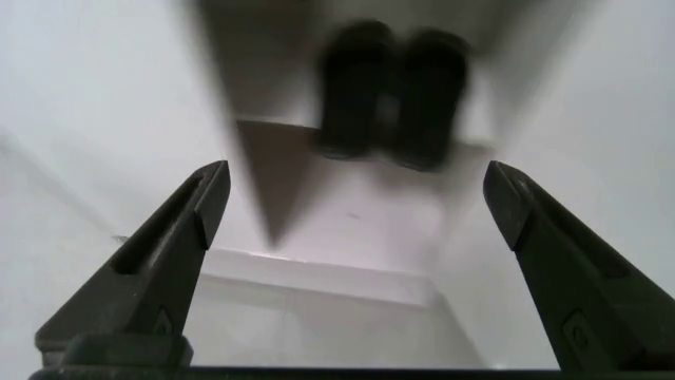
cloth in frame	no
